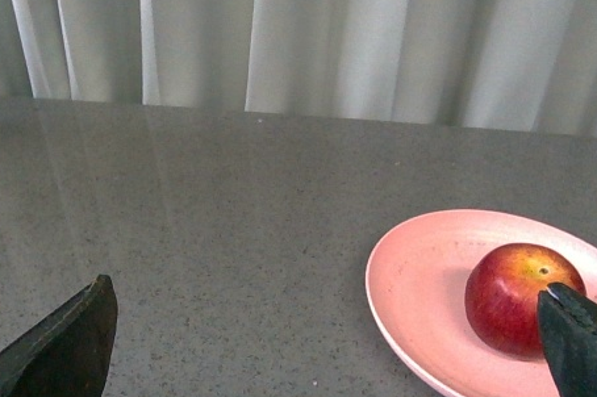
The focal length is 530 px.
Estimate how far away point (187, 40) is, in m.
0.70
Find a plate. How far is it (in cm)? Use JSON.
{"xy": [420, 300], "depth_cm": 42.8}
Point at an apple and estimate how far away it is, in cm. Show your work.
Pixel: (512, 291)
Edge pixels: (485, 341), (552, 249)
Span in the image = √((552 − 485)² + (341 − 249)²) = 114 px
Physical span ≈ 8.1 cm
Distance from the camera = focal length × physical span ÷ span in the image = 530 × 8.1 ÷ 114 = 37.7 cm
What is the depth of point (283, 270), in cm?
46.4
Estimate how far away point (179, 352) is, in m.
0.39
